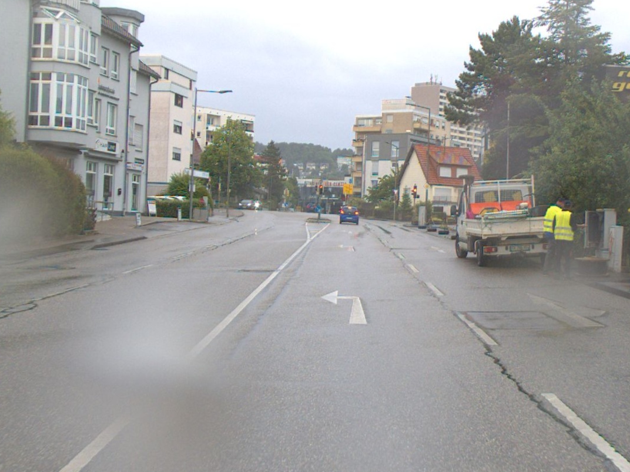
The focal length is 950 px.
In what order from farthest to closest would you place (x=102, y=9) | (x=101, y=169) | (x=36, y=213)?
(x=101, y=169), (x=102, y=9), (x=36, y=213)

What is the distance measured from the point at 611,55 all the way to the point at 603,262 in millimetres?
22200

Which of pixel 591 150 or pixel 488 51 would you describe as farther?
pixel 488 51

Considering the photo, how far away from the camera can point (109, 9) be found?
5837cm

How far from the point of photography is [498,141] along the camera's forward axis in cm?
4511

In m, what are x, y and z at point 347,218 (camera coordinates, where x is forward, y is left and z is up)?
(79.48, -2.73, 1.42)

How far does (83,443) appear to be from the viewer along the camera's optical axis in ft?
20.4

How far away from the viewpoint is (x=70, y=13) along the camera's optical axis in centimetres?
4568

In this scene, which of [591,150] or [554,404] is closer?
[554,404]

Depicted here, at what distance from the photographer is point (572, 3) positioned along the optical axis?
1732 inches

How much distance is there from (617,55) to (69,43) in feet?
82.9

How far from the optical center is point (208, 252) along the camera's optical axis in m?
30.0

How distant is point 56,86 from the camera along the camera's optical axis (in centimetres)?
4467

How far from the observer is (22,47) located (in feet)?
146

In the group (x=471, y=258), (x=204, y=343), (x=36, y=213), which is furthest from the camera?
(x=36, y=213)

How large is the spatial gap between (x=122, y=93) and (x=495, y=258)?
34.7 m

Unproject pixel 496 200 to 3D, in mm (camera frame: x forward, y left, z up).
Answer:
(27126, -5255, 974)

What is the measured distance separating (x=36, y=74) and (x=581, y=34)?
25372mm

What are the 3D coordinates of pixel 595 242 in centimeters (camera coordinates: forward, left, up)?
(2381, -714, -17)

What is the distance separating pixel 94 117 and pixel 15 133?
1075cm

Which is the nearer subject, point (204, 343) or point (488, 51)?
point (204, 343)

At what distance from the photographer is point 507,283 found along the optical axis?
63.8ft

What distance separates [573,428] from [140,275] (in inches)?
584
